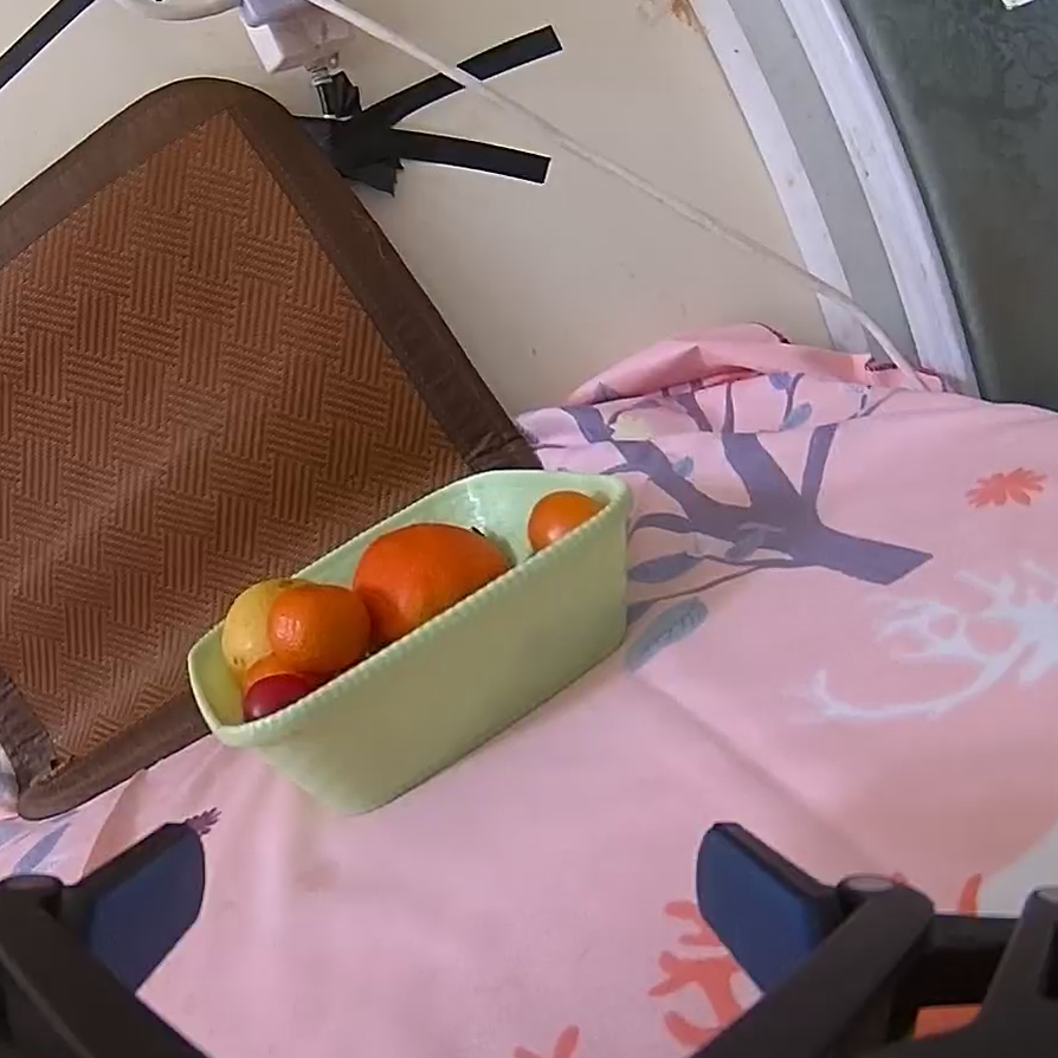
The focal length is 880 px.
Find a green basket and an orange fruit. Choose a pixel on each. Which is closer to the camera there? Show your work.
Green basket: at (437, 692), depth ~ 28.5 cm
Orange fruit: at (417, 569), depth ~ 32.4 cm
Depths: 28.5 < 32.4
Answer: green basket
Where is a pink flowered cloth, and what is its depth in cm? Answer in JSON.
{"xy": [969, 650], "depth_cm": 21.7}
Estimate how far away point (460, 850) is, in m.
0.256
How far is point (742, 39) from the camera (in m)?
0.438
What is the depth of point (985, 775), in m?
0.179
